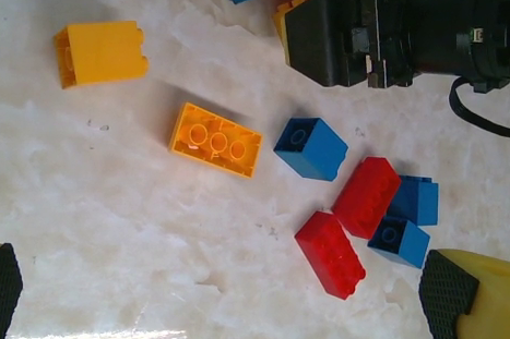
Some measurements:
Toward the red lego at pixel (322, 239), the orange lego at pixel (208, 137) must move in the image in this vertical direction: down.
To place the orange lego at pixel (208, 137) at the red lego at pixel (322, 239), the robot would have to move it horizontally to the right in the image.
